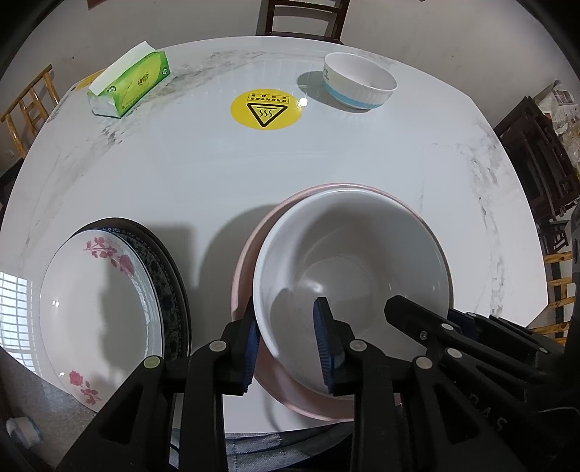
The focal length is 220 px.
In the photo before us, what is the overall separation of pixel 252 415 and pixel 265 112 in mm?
346

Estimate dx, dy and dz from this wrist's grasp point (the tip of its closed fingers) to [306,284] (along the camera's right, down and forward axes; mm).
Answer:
(13, -7, 33)

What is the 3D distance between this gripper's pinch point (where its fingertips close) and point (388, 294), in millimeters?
81

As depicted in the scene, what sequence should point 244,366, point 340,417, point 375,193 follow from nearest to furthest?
point 244,366
point 340,417
point 375,193

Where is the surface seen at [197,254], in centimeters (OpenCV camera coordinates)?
(-8.5, 0.7, 19.5)

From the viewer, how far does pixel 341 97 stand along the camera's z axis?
259 millimetres

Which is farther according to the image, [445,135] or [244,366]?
[445,135]

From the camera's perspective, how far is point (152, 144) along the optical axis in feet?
0.738

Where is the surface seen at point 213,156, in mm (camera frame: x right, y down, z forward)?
(-85, -101, 227)

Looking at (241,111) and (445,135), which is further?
(445,135)

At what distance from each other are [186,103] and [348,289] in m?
0.322

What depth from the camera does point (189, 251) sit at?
19.4 centimetres

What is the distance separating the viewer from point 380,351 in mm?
71

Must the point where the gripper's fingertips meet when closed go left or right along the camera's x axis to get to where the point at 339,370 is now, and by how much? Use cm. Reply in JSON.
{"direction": "right", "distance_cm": 1.8}

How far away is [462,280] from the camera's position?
0.743ft

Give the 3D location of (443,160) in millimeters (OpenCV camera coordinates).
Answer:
(257, -143, 286)

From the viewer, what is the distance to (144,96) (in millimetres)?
252

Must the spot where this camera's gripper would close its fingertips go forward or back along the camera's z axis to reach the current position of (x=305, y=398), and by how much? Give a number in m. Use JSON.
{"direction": "back", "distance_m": 0.032}

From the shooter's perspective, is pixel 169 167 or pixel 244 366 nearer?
pixel 244 366

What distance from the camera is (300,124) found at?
10.15 inches

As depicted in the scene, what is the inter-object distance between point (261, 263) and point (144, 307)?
0.118 metres

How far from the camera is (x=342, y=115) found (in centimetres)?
27.6

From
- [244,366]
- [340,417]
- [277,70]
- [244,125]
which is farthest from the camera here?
[277,70]

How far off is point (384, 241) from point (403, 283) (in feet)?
0.112

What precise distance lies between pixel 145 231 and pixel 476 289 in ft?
1.315

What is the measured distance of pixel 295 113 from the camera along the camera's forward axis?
26.4cm

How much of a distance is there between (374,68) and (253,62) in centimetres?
21.3
